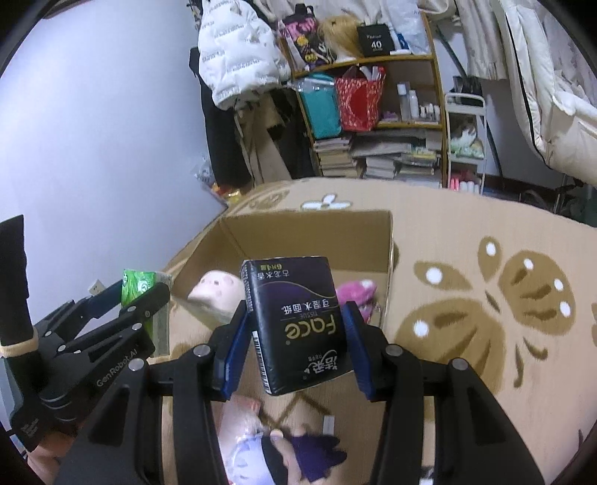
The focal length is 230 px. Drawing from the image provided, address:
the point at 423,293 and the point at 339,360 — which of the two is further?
the point at 423,293

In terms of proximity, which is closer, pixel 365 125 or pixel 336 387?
pixel 336 387

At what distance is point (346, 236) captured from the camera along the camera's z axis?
0.921 ft

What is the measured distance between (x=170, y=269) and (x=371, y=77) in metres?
0.996

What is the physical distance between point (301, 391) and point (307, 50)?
3.965 feet

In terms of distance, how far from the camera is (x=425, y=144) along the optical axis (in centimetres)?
93.7

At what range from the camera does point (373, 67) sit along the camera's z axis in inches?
27.31

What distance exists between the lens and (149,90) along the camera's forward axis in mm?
847

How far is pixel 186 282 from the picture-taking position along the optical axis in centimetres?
27.5

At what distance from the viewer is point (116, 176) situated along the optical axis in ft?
2.833

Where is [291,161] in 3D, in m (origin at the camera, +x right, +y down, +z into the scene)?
(-0.036, -0.476, 1.212)

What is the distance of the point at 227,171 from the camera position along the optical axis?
1139 mm

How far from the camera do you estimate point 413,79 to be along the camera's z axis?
2.690ft

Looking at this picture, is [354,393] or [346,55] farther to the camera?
[346,55]

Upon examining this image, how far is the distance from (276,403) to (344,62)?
1.181 meters

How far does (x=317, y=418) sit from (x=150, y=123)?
139.1cm

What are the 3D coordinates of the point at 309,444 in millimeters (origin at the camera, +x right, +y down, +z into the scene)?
(11, 191, 161)

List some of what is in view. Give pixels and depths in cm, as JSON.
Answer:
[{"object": "black pack", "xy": [297, 325], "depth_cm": 10.3}]
